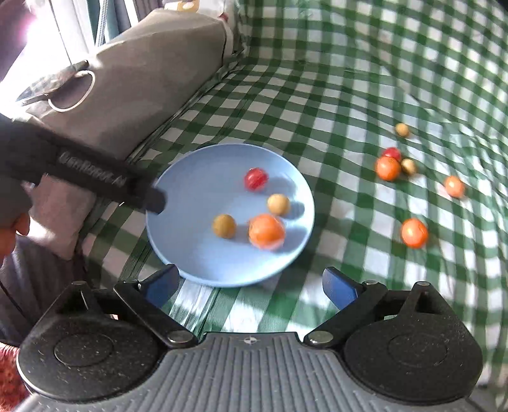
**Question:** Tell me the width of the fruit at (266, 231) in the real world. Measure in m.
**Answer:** about 0.038 m

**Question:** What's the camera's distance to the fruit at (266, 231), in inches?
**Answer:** about 9.4 in

